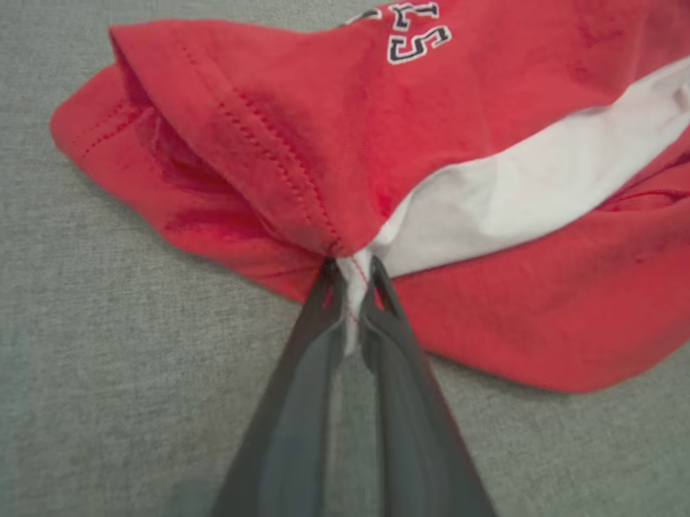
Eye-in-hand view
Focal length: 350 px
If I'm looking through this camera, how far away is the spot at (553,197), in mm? Somewhere near 103 mm.
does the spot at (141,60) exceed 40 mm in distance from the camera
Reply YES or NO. YES
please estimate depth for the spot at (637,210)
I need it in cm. It's 11.8 cm away.
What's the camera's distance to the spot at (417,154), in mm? Depth: 90 mm.
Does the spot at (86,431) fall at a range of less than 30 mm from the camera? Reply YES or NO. NO
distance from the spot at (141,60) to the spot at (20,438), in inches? I get 3.6 in.
